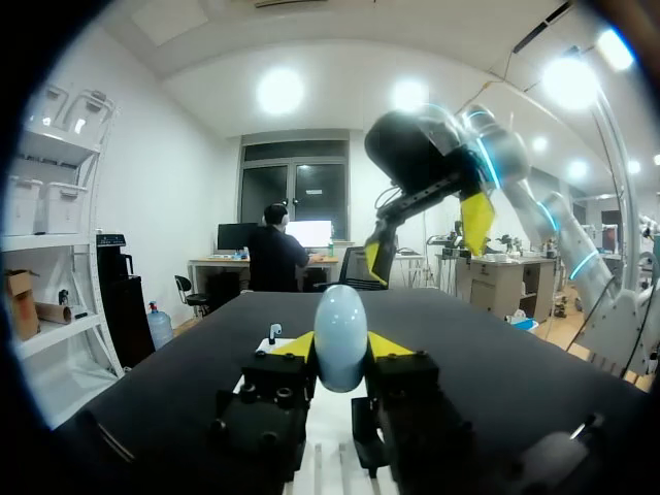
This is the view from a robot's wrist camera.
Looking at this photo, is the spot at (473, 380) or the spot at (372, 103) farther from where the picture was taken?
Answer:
the spot at (372, 103)
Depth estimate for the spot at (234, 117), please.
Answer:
2.11 m
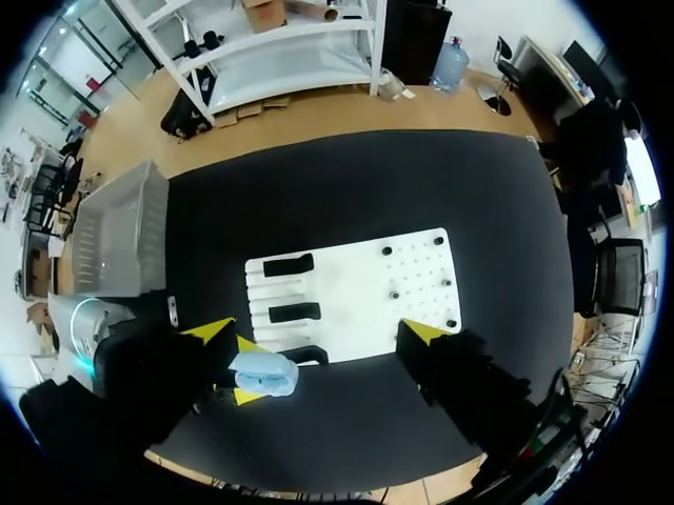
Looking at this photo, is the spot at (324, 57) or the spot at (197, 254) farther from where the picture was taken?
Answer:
the spot at (324, 57)
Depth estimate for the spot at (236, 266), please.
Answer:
0.31 m
